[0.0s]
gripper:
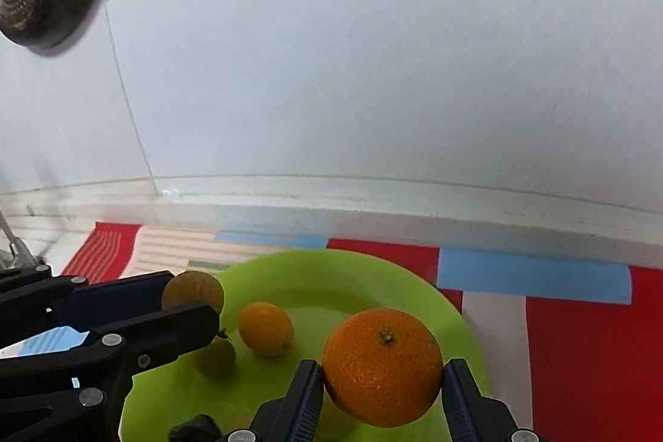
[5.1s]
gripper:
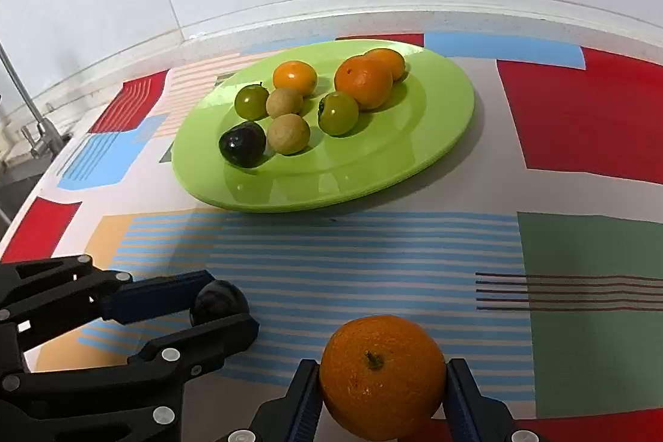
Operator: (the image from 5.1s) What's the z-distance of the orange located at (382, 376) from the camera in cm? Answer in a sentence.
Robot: The orange located at (382, 376) has a depth from the camera of 10.0cm.
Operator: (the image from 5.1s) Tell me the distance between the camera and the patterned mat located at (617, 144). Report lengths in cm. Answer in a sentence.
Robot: The distance between the lens and the patterned mat located at (617, 144) is 21.8cm.
